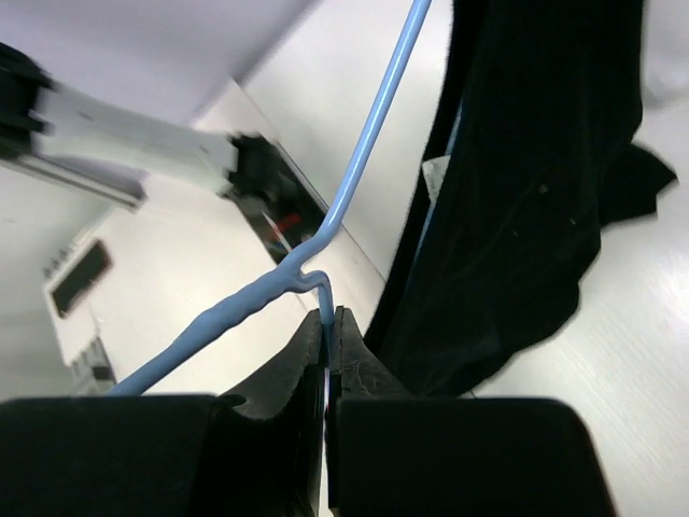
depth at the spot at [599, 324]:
44.6 cm.
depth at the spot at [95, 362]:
80.2 cm.
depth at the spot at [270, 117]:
73.3 cm.
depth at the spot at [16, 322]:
100.3 cm.
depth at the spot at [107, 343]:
80.1 cm.
